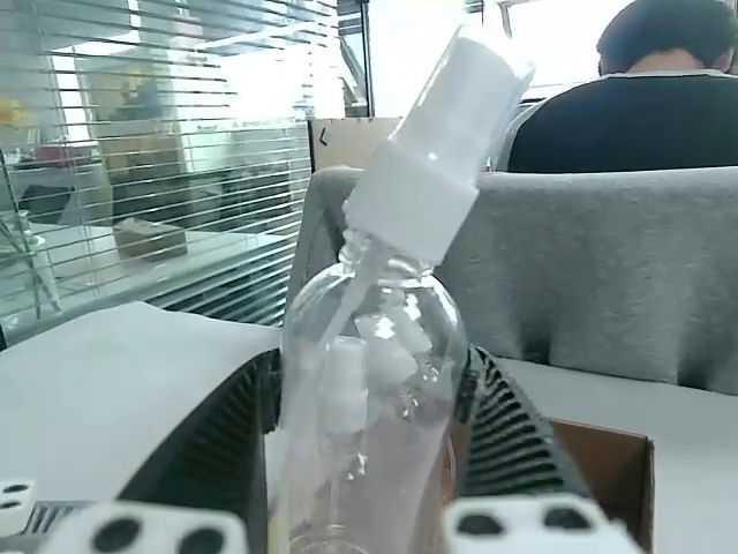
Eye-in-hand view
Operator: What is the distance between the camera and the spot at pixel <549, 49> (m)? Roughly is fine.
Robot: 1.90 m
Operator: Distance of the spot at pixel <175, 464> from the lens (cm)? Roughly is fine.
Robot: 8 cm
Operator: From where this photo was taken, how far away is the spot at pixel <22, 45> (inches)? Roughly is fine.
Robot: 35 in
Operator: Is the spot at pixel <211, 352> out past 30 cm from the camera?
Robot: yep
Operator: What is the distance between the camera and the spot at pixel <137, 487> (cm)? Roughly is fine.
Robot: 8 cm
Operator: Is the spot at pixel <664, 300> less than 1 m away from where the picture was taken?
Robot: yep
